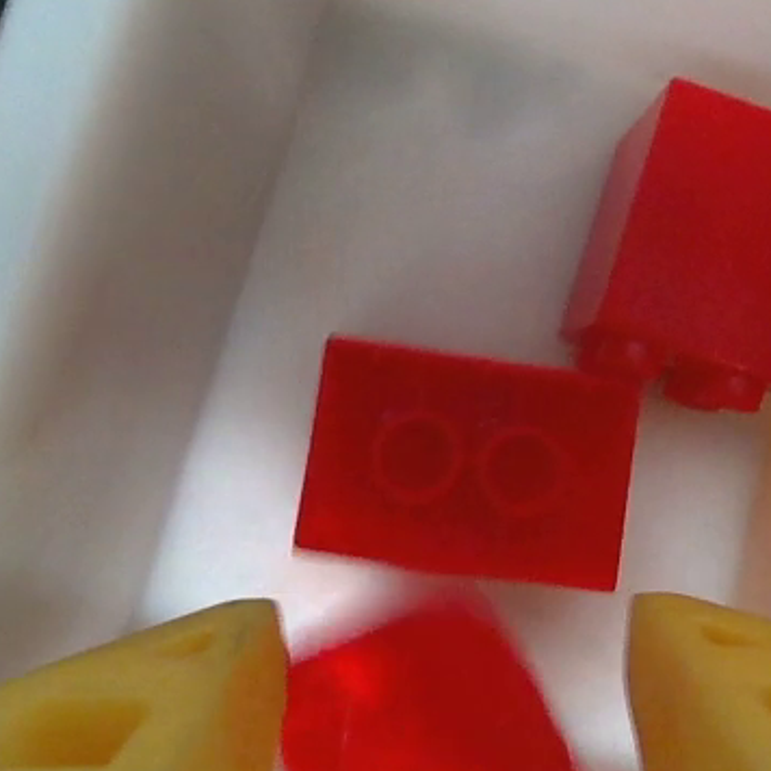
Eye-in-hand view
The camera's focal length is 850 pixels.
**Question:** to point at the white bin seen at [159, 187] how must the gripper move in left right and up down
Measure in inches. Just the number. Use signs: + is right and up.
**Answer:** -1.3, 1.7

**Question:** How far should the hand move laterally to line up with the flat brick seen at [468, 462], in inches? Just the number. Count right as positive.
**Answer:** 0.1

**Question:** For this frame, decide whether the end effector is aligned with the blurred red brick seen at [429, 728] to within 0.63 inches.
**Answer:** no

